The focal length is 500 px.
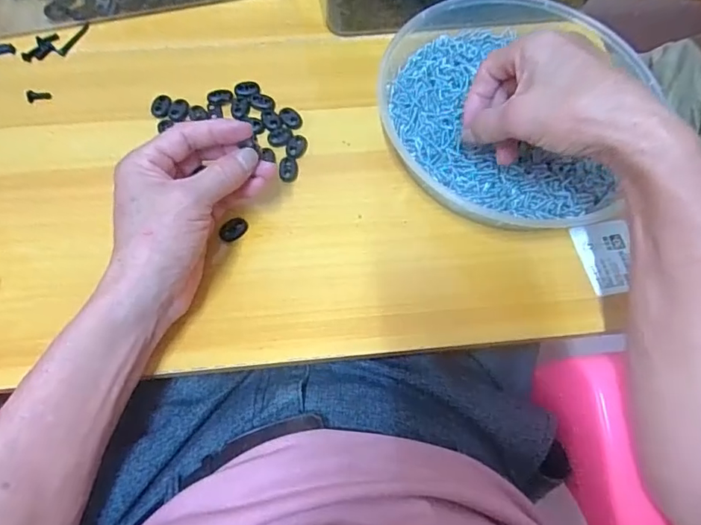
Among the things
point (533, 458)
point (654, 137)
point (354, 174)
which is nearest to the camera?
point (654, 137)

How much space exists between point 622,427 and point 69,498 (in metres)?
0.349

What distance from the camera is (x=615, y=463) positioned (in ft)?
1.141

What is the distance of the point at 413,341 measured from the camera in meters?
0.362

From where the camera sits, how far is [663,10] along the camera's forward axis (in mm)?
865

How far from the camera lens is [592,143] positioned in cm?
30.4

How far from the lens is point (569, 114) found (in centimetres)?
30.6

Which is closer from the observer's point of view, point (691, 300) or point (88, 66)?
point (691, 300)

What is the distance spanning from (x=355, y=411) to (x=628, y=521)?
0.189 meters

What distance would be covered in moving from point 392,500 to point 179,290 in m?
0.178

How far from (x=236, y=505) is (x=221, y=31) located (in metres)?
0.403

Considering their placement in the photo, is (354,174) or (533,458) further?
(354,174)

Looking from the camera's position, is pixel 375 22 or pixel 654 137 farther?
pixel 375 22

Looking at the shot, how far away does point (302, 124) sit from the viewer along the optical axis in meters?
0.429

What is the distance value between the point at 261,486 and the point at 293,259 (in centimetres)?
15.9

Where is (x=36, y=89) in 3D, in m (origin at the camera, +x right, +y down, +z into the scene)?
(-0.269, -0.149, 0.409)

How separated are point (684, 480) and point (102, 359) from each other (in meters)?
0.344

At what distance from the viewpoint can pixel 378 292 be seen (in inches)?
14.75

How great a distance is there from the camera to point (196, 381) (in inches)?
14.31

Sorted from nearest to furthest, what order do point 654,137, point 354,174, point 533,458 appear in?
point 654,137 < point 533,458 < point 354,174

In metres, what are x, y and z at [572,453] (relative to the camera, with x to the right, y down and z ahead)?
(0.162, 0.140, 0.379)

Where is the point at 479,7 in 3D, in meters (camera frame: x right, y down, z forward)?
(0.113, -0.226, 0.451)

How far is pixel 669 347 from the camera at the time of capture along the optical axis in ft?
0.997
